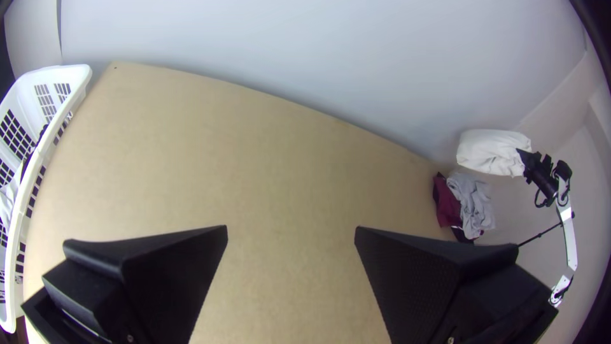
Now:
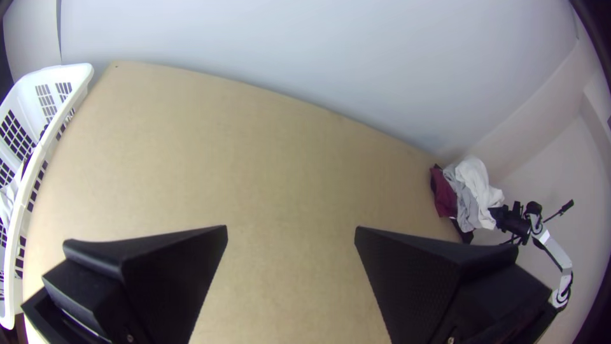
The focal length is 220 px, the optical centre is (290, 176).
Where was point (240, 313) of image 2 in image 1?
[237, 325]
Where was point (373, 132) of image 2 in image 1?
[375, 138]
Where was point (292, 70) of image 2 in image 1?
[294, 73]
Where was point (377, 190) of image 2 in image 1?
[377, 199]
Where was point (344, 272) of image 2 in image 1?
[342, 284]
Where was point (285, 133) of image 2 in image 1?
[286, 140]
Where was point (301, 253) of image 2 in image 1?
[299, 265]
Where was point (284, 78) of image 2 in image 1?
[286, 81]
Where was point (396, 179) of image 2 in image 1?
[398, 187]
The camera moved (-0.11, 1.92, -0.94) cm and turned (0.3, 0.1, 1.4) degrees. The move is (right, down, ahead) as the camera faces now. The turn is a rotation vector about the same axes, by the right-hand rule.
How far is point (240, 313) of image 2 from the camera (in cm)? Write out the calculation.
Match in image 1: (237, 325)
Lens distortion: too large to triangulate
Depth ≈ 25.3 cm
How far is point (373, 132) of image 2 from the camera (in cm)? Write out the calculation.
Match in image 1: (375, 138)
Lens distortion: too large to triangulate
Depth ≈ 62.5 cm
